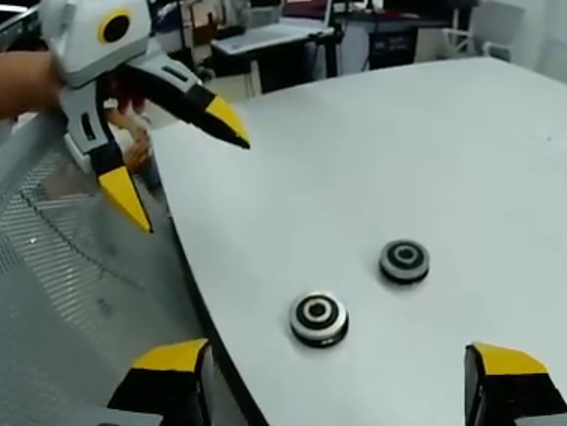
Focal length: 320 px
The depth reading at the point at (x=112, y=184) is 193 mm.
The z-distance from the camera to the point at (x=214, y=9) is 3063 mm.
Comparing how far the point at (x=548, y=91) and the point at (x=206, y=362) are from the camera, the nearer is the point at (x=206, y=362).
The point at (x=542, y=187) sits 298 mm from the camera.
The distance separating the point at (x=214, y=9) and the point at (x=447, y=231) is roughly 3756 mm.
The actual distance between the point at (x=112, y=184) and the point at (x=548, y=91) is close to 893 mm.
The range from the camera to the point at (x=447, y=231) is 280 mm.
